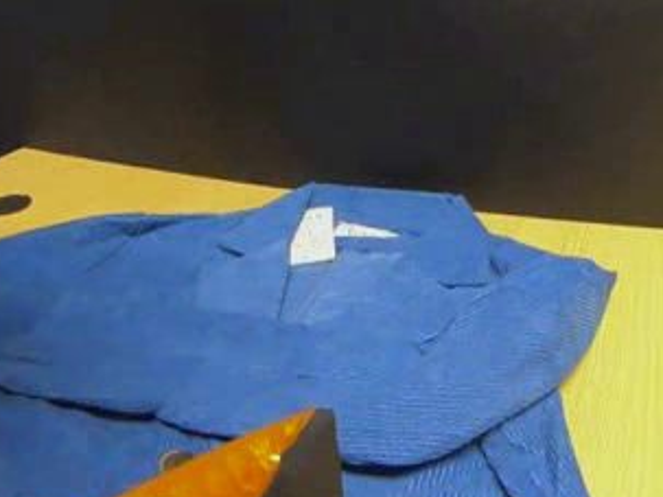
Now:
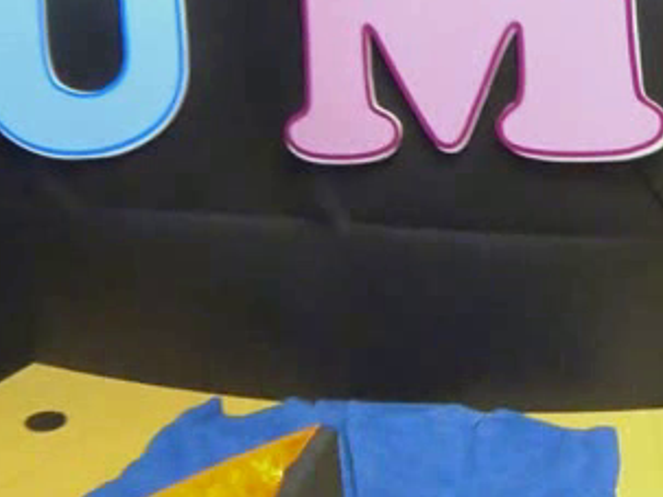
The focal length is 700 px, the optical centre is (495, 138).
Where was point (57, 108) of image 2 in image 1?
out of view
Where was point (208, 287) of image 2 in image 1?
[200, 43]
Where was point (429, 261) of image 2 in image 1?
[453, 7]
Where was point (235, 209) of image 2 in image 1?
out of view
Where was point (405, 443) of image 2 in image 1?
[399, 235]
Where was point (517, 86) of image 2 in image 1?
out of view
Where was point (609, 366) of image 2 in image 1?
out of view
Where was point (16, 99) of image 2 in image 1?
out of view
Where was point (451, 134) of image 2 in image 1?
out of view
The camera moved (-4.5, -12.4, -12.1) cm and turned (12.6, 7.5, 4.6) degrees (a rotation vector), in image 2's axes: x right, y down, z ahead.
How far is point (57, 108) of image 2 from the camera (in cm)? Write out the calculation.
Same point in image 1: out of view, so can't triangulate
Estimated depth ≈ 62.6 cm
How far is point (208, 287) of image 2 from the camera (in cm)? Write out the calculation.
Same point in image 1: (200, 43)
Lens distortion: too large to triangulate
Estimated depth ≈ 67.6 cm
